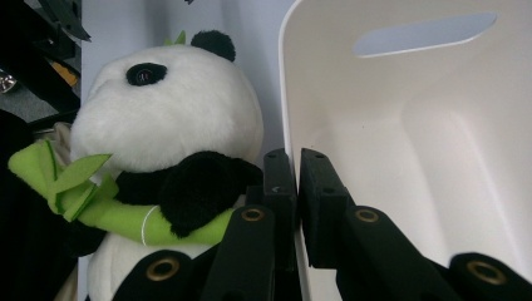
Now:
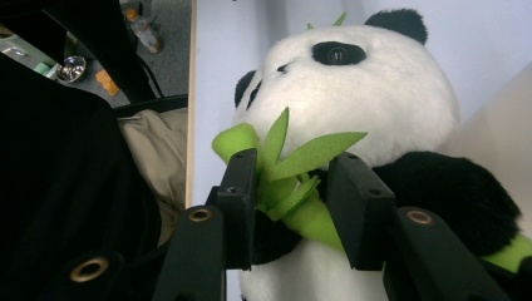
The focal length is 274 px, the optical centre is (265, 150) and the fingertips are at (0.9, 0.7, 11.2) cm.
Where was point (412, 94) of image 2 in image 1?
[192, 107]
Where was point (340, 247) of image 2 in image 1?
[126, 233]
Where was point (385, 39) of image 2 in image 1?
[186, 60]
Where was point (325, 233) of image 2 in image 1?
[113, 224]
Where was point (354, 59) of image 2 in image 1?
[154, 79]
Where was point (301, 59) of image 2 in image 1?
[111, 82]
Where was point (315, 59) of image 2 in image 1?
[126, 80]
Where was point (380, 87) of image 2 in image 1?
[165, 103]
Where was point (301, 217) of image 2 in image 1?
[92, 216]
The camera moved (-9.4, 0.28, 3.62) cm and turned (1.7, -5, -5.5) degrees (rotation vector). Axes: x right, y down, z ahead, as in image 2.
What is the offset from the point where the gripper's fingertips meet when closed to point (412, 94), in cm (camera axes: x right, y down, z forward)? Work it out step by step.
Same point in image 1: (192, 107)
Lens distortion: small
Without the rotation = (192, 107) rotated by (-1.7, 5, 5.5) degrees = (221, 110)
Shift in x = 221 - 412 = -191 px
Pixels from centre = 221 - 265 = -44 px
Depth = (focal length · move right - pixels from centre · move ahead) / shift = (274 · (-9.4) - (-44) · 3.62) / (-191) = (-2575.6 - (-159.28)) / (-191) = -2416.32 / (-191) = 12.7 cm
Right of the camera = (x - centre x) · depth / focal length = (412 - 265) · 12.7 / 274 = 6.8 cm
Down from the camera = (y - centre y) · depth / focal length = (94 - 150) · 12.7 / 274 = -2.6 cm
From the fingertips = (right, down, depth) - fingertips = (6.8, -2.6, 12.7) - (0.9, 0.7, 11.2) = (5.9, -3.3, 1.5) cm
If I closed now, would that point be between the fingertips? no
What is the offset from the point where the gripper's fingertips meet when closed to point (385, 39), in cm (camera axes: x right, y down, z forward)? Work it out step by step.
Same point in image 1: (186, 60)
Lens distortion: small
Without the rotation = (186, 60) rotated by (-1.7, 5, 5.5) degrees = (220, 65)
Shift in x = 220 - 385 = -165 px
Pixels from centre = 220 - 265 = -45 px
Depth = (focal length · move right - pixels from centre · move ahead) / shift = (274 · (-9.4) - (-45) · 3.62) / (-165) = (-2575.6 - (-162.9)) / (-165) = -2412.7 / (-165) = 14.6 cm
Right of the camera = (x - centre x) · depth / focal length = (385 - 265) · 14.6 / 274 = 6.4 cm
Down from the camera = (y - centre y) · depth / focal length = (39 - 150) · 14.6 / 274 = -5.9 cm
From the fingertips = (right, down, depth) - fingertips = (6.4, -5.9, 14.6) - (0.9, 0.7, 11.2) = (5.5, -6.6, 3.4) cm
If I closed now, would that point be between the fingertips? no
